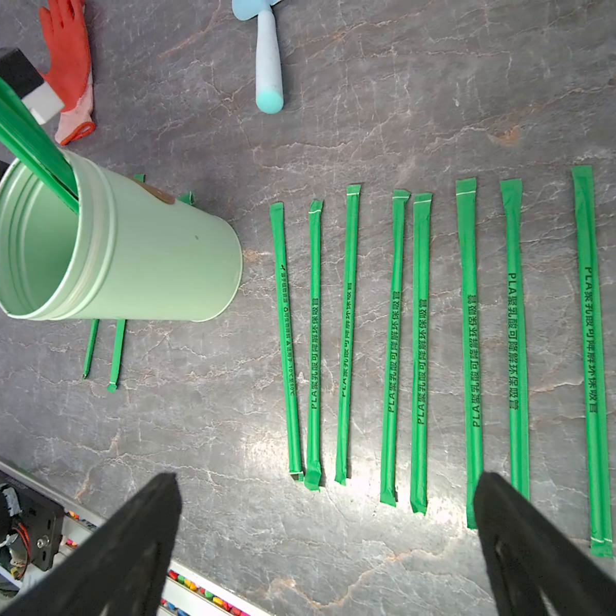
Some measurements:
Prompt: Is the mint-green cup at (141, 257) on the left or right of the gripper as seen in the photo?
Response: Left

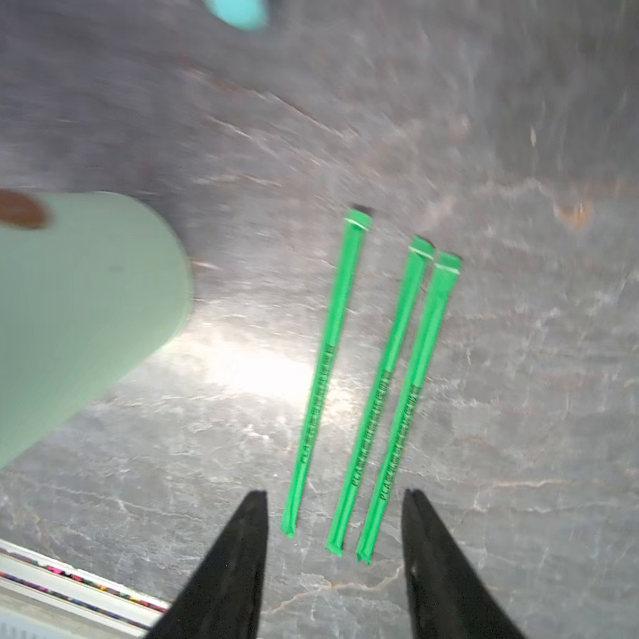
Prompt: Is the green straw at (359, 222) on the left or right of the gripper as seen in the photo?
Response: Right

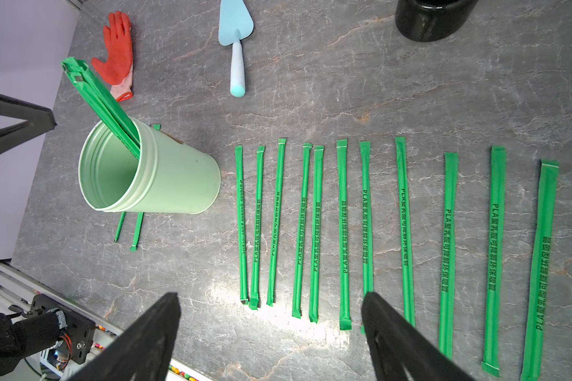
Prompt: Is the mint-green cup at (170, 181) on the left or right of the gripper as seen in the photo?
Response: Left

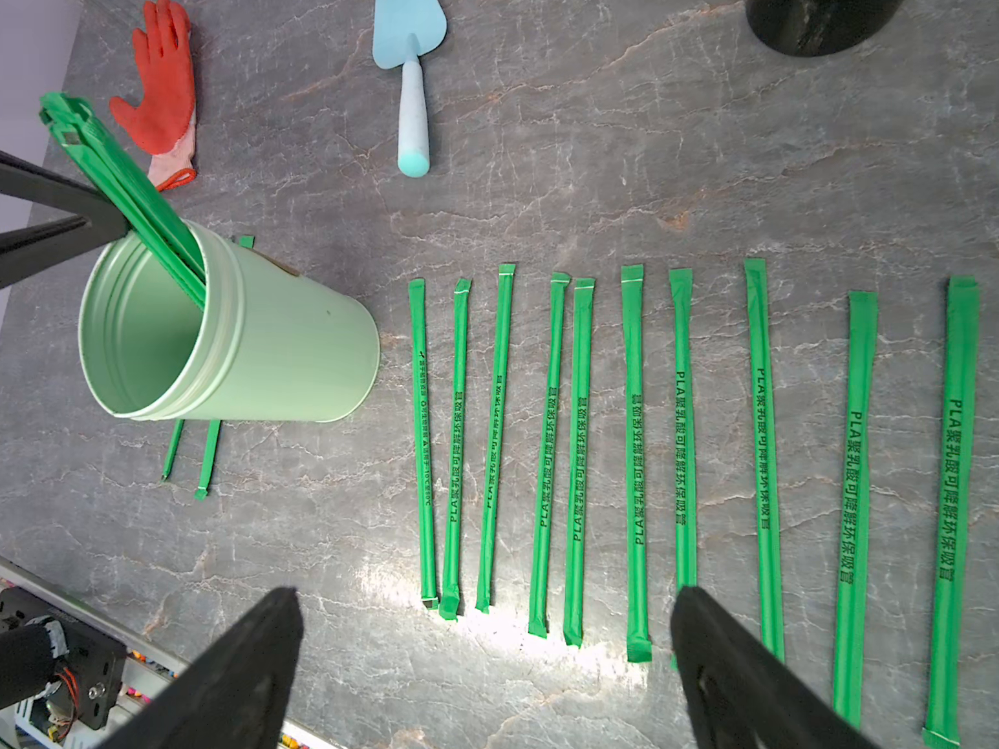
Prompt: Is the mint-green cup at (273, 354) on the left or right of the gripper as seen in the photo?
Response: Left

